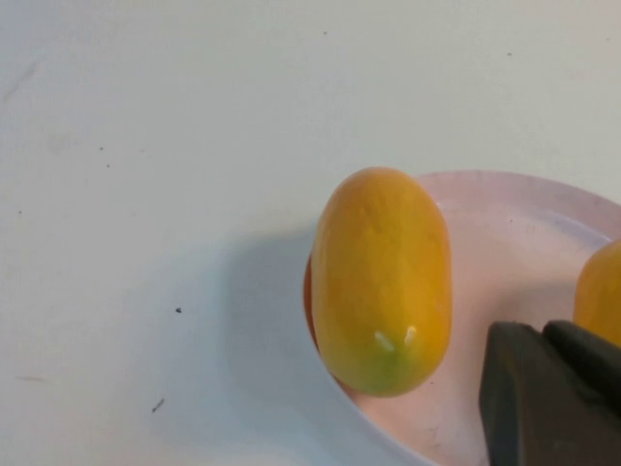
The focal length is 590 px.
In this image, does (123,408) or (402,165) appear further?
(402,165)

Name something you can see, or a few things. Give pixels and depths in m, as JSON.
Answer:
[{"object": "pink plate", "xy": [505, 253], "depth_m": 0.303}]

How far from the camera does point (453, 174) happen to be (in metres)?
0.325

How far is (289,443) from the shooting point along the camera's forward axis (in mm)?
228

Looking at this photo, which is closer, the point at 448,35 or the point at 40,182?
the point at 40,182

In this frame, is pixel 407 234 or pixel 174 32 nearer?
pixel 407 234

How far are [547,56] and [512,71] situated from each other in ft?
0.141

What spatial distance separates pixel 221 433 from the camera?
0.757 feet

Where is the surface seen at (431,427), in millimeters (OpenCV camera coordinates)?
(47, 76, 232)

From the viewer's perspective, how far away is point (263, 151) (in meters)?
0.378

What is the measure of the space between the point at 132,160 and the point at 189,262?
0.336 ft

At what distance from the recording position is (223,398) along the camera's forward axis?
243 millimetres

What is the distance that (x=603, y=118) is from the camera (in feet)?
1.321

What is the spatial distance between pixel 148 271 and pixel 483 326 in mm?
165

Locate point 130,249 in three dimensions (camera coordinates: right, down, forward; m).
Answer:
(-0.095, 0.009, 0.310)

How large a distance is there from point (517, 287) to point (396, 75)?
0.226 metres

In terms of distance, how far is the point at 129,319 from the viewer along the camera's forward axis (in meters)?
0.275

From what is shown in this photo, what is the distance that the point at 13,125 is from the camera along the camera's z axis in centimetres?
39.7
